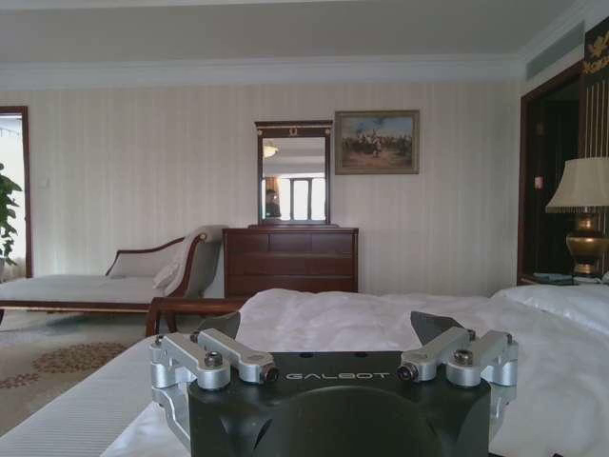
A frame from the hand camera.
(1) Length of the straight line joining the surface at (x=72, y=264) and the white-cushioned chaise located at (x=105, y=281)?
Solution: My estimate is 0.67 meters.
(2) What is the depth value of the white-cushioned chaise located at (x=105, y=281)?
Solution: Maybe 3.36 meters.
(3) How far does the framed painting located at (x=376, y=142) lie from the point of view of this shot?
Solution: Maybe 3.57 meters.
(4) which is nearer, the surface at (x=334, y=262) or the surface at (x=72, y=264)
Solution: It's the surface at (x=334, y=262).
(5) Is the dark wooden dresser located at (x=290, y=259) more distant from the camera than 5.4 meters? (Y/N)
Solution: N
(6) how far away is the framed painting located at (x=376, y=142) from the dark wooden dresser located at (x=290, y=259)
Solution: Roughly 1.40 meters in a straight line.
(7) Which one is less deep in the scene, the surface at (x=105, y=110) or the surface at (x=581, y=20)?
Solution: The surface at (x=581, y=20), by the look of it.
